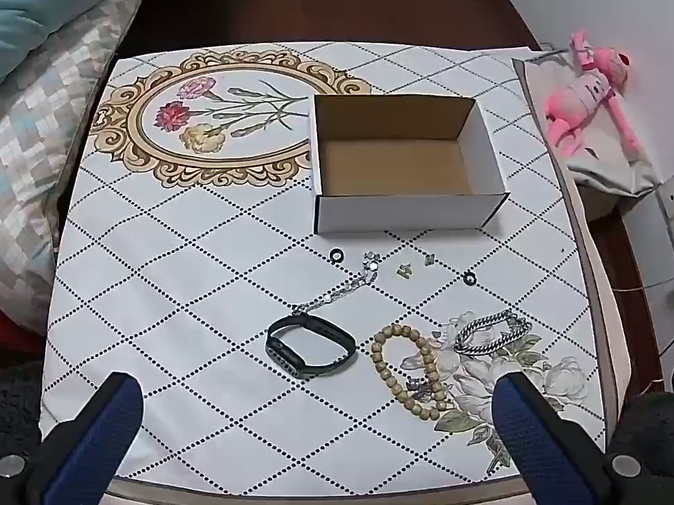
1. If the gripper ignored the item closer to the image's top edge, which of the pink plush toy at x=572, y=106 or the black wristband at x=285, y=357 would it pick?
The black wristband.
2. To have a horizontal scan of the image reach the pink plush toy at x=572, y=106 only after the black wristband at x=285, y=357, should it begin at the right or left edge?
Left.
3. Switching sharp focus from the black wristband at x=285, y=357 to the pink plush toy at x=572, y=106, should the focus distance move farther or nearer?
Farther.
